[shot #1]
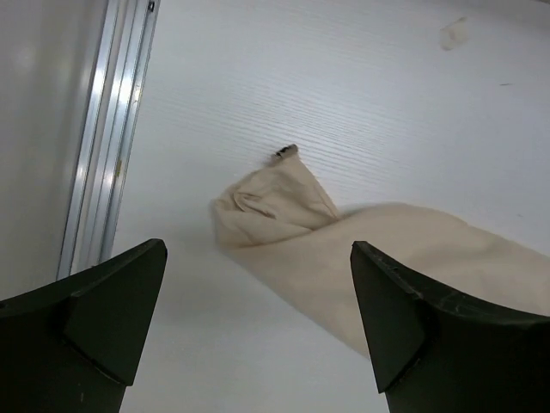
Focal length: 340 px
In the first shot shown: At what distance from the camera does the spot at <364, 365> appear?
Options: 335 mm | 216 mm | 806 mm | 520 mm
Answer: 335 mm
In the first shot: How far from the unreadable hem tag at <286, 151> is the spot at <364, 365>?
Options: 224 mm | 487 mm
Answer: 224 mm
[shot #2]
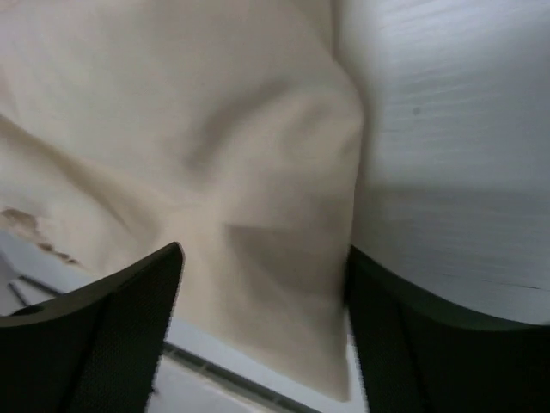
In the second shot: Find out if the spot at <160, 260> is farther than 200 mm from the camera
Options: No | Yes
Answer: No
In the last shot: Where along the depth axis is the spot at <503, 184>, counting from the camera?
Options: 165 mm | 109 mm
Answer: 109 mm
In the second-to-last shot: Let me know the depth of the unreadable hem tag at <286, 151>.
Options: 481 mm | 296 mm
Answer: 296 mm
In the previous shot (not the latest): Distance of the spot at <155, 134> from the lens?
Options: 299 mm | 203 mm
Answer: 299 mm
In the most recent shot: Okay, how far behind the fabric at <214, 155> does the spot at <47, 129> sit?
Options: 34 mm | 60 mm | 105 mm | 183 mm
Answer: 34 mm
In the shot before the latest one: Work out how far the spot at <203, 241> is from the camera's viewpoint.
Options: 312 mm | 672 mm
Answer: 312 mm
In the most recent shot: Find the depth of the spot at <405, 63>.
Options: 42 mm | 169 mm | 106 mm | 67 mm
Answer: 106 mm
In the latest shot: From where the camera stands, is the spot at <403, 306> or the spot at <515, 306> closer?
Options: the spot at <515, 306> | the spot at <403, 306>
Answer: the spot at <403, 306>
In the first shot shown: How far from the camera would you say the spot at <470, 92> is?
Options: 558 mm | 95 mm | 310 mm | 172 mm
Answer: 310 mm
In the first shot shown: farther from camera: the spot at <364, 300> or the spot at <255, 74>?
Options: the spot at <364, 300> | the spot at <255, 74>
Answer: the spot at <255, 74>
